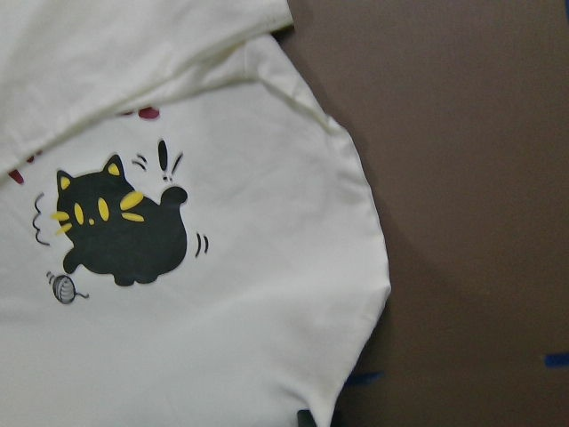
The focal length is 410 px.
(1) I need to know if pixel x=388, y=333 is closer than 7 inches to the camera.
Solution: No.
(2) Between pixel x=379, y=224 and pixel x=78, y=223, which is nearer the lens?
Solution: That would be pixel x=379, y=224.
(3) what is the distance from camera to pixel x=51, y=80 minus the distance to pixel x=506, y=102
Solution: My estimate is 3.9 inches.
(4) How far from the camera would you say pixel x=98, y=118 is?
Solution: It's 14.7 inches away.
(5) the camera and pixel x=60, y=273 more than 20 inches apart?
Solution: No.
